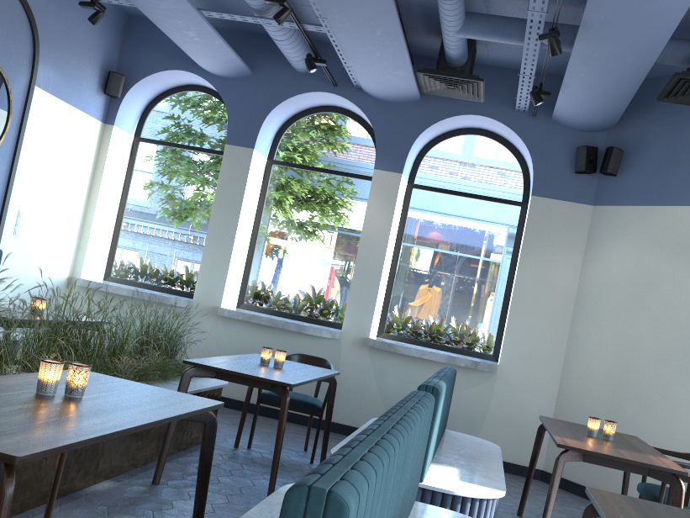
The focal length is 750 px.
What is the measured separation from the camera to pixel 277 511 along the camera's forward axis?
9.24ft

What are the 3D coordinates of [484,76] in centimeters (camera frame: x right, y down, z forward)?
(140, -182, 748)

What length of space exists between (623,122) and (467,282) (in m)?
2.19

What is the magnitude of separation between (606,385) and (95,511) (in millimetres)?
4610

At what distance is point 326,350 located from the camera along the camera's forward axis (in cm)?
750

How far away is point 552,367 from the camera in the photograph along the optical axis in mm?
7078

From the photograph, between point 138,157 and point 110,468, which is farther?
point 138,157

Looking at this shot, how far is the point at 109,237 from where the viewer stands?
8.52m

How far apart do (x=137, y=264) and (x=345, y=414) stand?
9.81 ft

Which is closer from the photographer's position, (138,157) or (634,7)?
(634,7)

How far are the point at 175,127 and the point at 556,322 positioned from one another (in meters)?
4.73

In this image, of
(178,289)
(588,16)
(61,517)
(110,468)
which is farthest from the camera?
(178,289)

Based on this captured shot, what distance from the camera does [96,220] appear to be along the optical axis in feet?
26.8

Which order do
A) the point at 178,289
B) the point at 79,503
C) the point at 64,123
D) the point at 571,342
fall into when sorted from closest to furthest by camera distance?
the point at 79,503
the point at 571,342
the point at 64,123
the point at 178,289

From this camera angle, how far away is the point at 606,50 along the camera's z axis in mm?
5227

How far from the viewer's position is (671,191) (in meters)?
6.49

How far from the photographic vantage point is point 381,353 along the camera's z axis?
740 cm

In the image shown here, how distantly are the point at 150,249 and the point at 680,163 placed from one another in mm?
5564

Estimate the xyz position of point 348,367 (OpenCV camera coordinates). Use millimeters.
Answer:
(35, 1083, 7445)

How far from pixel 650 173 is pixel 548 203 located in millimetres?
978

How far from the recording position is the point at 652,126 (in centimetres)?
679

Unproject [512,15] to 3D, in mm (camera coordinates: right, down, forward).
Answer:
(1392, -2022, 6221)

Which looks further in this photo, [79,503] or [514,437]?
[514,437]
